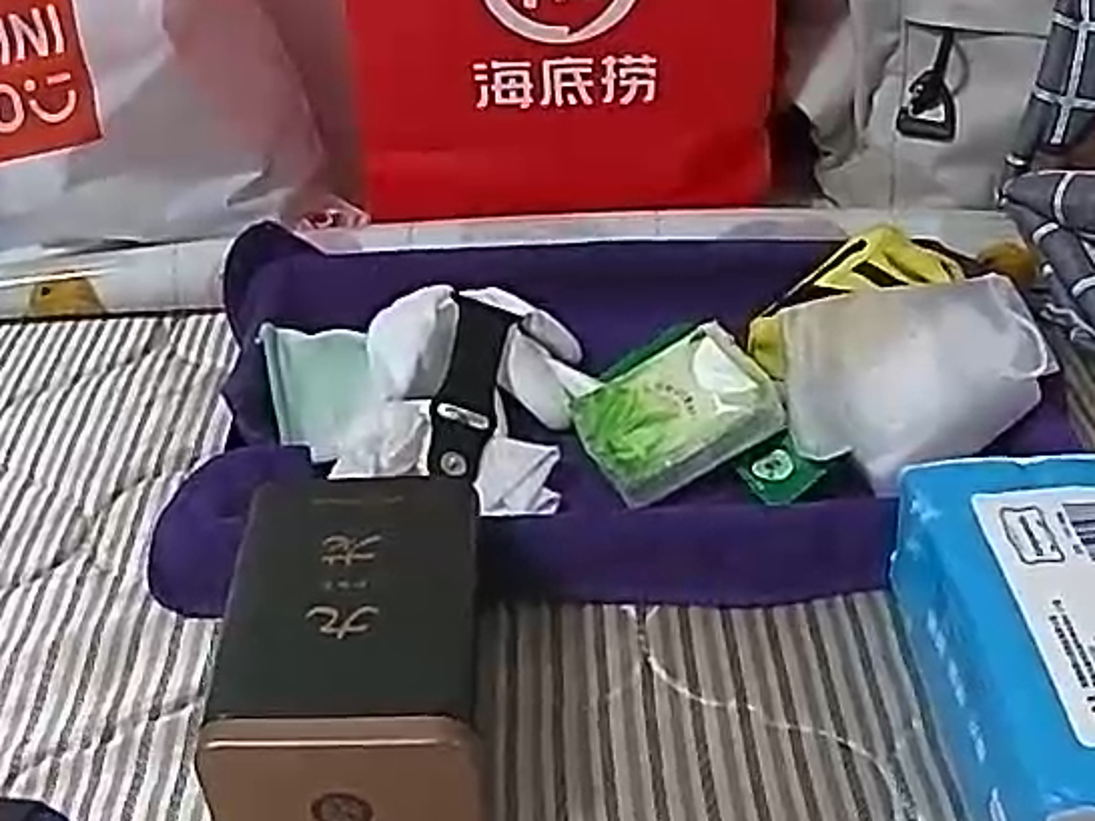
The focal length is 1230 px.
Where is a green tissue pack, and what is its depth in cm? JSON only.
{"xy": [676, 410], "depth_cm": 49.5}
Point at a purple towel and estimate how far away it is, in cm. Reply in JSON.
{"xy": [702, 555], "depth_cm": 44.3}
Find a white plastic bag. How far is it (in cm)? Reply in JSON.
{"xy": [41, 13], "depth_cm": 52.7}
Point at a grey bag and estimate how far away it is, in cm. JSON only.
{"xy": [913, 63], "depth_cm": 64.5}
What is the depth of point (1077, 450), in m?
0.470
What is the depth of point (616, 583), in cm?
44.9
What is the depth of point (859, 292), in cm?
52.2
